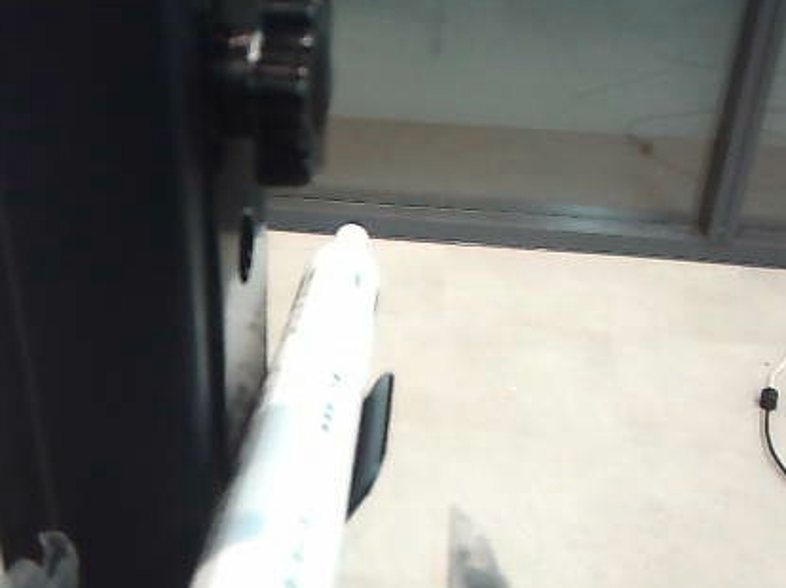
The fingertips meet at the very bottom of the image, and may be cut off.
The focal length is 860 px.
Q1. find the forward offset of the black knob @ column 276, row 86 from the fingertips along the approach axis
[A] 0.04 m
[B] 0.02 m
A1. B

Q2. Aligning with the black knob @ column 276, row 86. Lateral correction? Vertical correction?
[A] right 0.00 m; down 0.05 m
[B] right 0.00 m; up 0.05 m
A2. B

Q3. how far ahead along the gripper direction is the pen @ column 295, row 482
(in m) Round it.
A3. 0.01 m

